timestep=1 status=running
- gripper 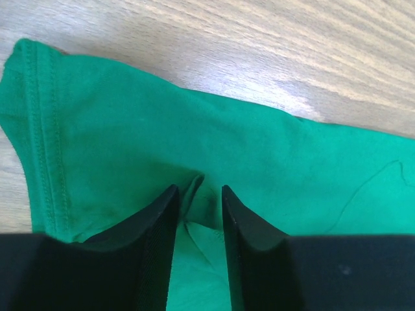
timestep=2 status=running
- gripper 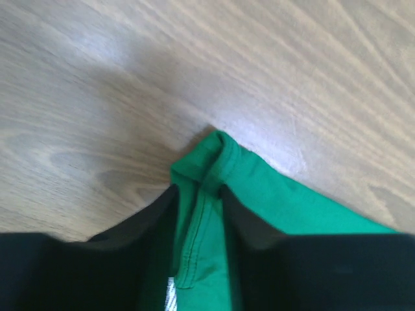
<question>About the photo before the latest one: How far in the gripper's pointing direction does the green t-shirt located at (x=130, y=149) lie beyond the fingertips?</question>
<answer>1.1 cm</answer>
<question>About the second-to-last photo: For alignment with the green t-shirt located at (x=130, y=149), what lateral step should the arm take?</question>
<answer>Left 3.8 cm</answer>
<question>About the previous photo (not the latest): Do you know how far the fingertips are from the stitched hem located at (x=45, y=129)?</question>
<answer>8.3 cm</answer>
